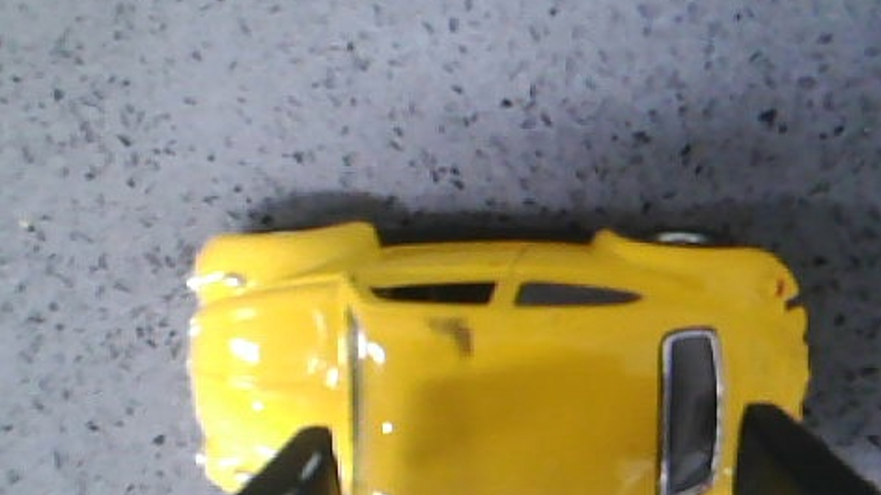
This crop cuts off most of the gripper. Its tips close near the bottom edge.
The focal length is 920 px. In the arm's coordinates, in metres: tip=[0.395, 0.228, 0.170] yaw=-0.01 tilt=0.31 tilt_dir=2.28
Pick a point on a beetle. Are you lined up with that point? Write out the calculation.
Beetle: pixel (501, 378)
Where the gripper would land: (576, 440)
Gap right in the image ≈ -0.011 m
Gap up in the image ≈ 0.010 m
Image right, in the arm's axes = (cos(yaw), sin(yaw)) = (cos(-0.01), sin(-0.01)) = (1.000, -0.010)
Image up, in the arm's axes = (-sin(yaw), cos(yaw)) = (0.010, 1.000)
Move = gap right × image right + gap up × image up = -0.011 × (1.000, -0.010) + 0.010 × (0.010, 1.000) = (-0.011, 0.010) m
Goal = tip + move = (0.395, 0.228) + (-0.011, 0.010) = (0.384, 0.238) m
Distance to move = √((-0.011)² + 0.010²) = 0.015 m
Lined up (within 0.02 m)? 0.015 < 0.02, so yes
